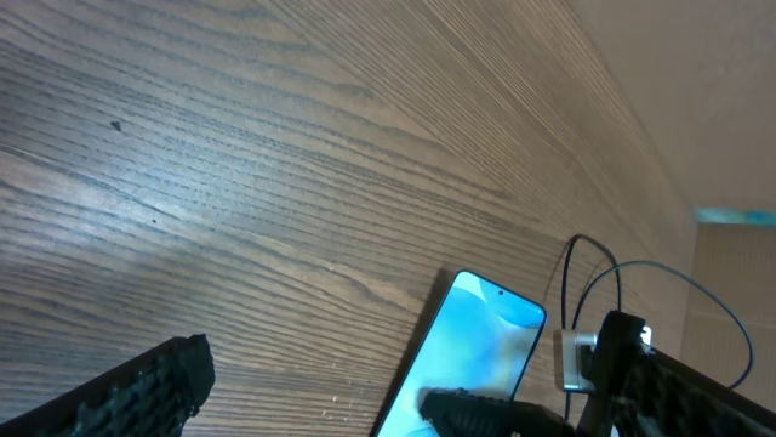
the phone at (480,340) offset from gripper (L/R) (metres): 0.08 right
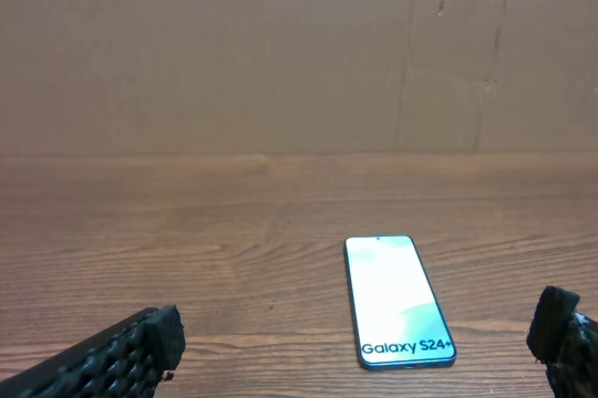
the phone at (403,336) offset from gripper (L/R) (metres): 0.05 right
